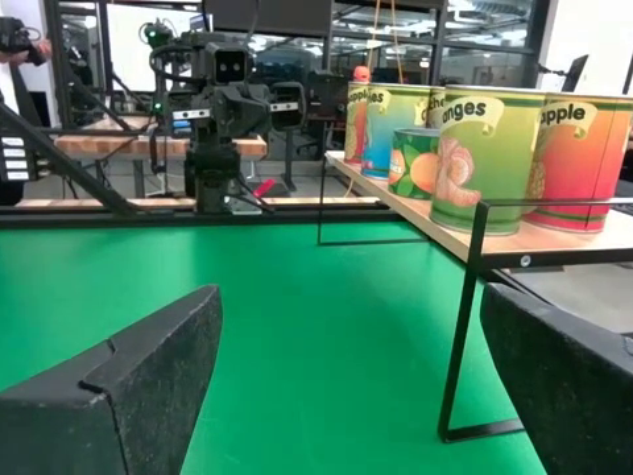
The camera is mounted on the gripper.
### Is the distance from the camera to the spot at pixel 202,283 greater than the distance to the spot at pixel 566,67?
No.

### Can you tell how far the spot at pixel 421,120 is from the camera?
44.3 centimetres.

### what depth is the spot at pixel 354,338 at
43.9 centimetres.

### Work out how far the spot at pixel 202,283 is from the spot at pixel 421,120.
32.3 centimetres.

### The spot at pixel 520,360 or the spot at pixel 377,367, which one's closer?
The spot at pixel 520,360.

